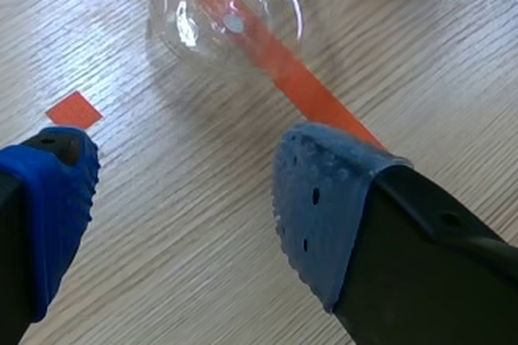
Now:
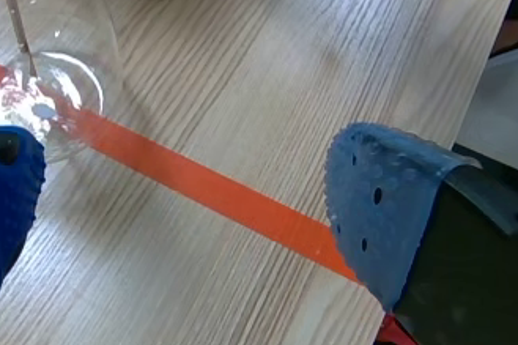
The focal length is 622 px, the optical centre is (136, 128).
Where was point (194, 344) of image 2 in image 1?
[316, 315]
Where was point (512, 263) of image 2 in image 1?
on the gripper
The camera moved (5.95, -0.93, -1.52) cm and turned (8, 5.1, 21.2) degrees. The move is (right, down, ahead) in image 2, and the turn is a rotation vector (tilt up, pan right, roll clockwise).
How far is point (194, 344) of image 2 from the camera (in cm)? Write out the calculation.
In image 1: (316, 315)
Lens distortion: small
Without the rotation = (316, 315) rotated by (-8, -5.1, -21.2) degrees = (337, 335)
Shift in x = 337 - 194 = 143 px
Pixels from centre = 337 - 136 = 201 px
Depth = (focal length * move right - pixels from centre * move ahead) / shift = (622 * 5.95 - 201 * (-1.52)) / 143 = (3700.9 - (-305.52)) / 143 = 4006.42 / 143 = 28.0 cm
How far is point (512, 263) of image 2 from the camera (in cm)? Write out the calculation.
In image 1: it moves with the camera, so can't triangulate
Depth by eye ≈ 8.4 cm
